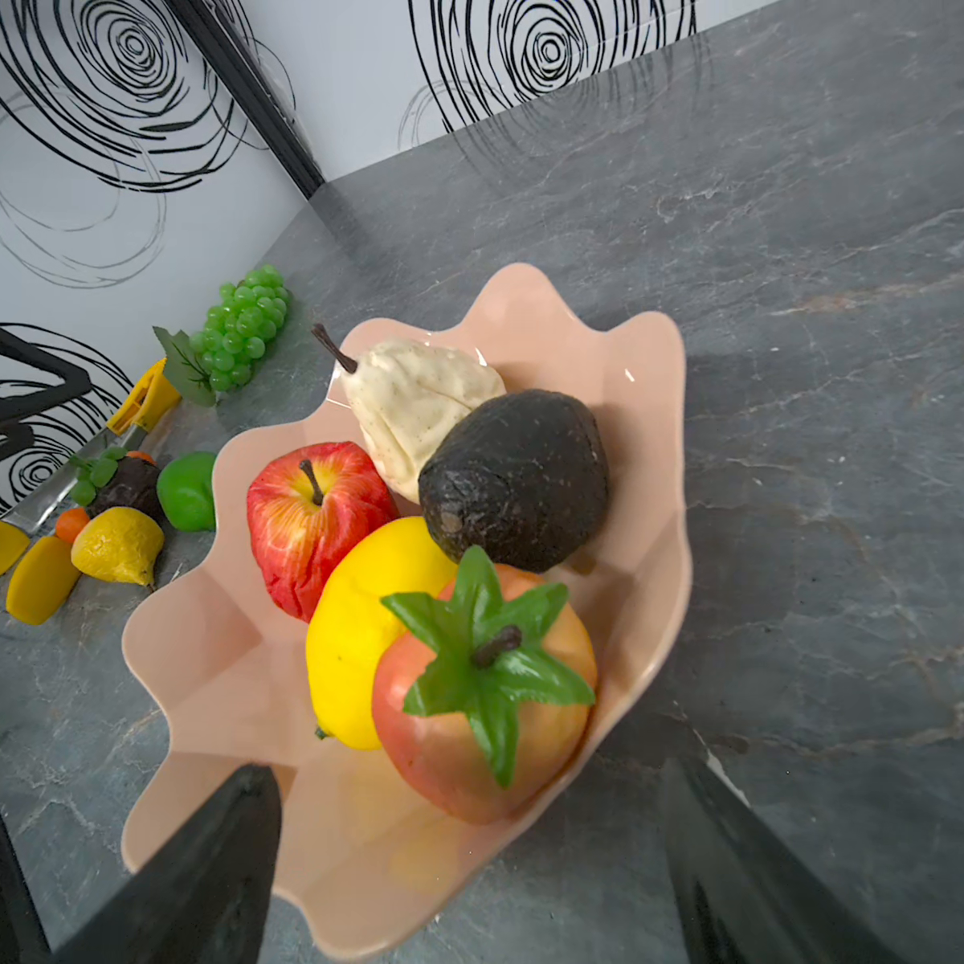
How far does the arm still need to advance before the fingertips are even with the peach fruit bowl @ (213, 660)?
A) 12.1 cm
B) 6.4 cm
A

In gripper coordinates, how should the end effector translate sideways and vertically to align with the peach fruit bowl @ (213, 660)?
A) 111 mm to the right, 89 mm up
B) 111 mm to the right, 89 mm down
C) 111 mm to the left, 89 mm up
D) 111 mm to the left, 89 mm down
D

